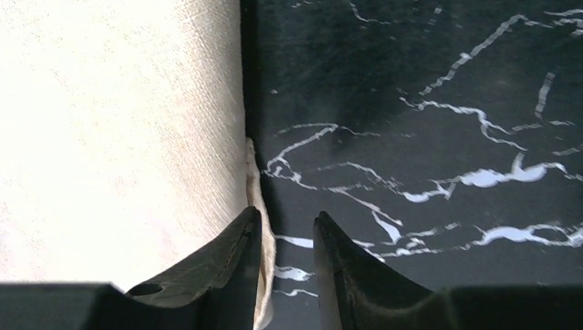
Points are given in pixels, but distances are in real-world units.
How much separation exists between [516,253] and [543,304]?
0.16 m

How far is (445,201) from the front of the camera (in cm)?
16.3

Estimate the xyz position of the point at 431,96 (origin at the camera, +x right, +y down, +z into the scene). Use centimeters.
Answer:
(4.9, -2.4, 13.6)

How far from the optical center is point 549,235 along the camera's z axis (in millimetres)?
163

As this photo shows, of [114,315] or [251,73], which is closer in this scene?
[114,315]

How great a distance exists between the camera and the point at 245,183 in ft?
0.57

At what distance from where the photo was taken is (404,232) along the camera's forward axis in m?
0.18

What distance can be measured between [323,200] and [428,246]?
54 millimetres

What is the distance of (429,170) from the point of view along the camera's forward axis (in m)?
0.15

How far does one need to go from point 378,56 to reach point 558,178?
8.4 centimetres

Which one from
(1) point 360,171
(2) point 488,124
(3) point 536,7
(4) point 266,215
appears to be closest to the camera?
(3) point 536,7

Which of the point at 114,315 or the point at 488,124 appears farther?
the point at 488,124

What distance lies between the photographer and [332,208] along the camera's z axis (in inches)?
6.99

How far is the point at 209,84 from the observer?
0.14 m

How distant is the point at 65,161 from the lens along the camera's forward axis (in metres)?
0.19

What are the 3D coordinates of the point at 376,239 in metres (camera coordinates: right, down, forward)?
(0.040, 0.035, 0.184)

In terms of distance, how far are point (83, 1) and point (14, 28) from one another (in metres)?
0.04

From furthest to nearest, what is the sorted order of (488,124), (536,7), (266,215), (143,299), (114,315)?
(266,215) > (488,124) > (536,7) > (143,299) > (114,315)

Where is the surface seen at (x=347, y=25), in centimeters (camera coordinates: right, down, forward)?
(1.8, -4.5, 12.7)

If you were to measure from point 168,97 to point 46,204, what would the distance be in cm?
11.9

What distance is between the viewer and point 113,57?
0.484 ft

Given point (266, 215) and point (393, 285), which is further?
point (266, 215)

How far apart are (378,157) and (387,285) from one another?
0.278 ft
